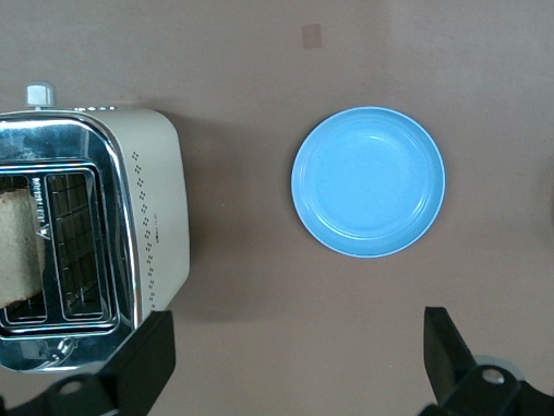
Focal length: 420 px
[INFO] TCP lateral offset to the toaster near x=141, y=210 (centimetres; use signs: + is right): -17
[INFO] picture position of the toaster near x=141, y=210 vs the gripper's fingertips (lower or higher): higher
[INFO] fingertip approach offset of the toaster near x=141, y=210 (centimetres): 24
